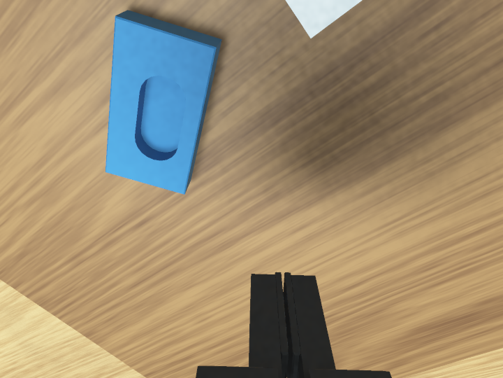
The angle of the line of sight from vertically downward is 34 degrees.
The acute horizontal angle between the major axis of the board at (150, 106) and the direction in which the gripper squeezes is 76 degrees.
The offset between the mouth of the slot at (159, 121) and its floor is 0.3 inches.
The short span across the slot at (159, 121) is 0.7 inches.
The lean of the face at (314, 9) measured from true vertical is 90 degrees.
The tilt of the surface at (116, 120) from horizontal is 0 degrees.
